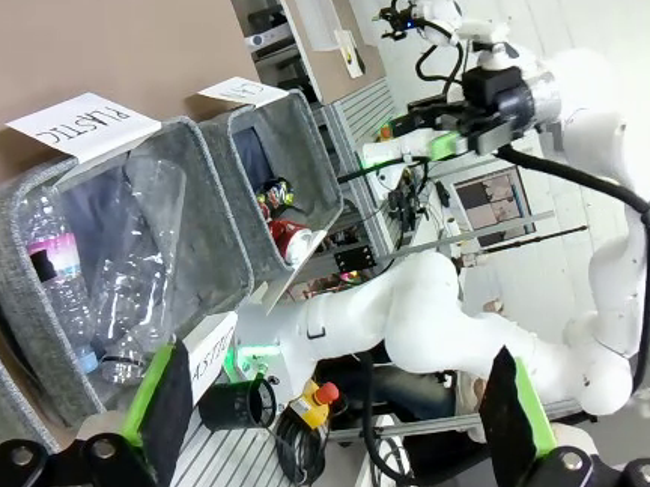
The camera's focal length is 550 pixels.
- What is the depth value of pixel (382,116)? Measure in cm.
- 245.6 cm.
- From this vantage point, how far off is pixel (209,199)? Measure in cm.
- 61.4 cm.
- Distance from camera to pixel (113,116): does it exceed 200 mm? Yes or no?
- Yes.
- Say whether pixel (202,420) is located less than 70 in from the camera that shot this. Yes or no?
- Yes.
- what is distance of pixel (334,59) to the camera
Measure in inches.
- 79.4 in.
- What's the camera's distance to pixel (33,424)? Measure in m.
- 0.315 m.
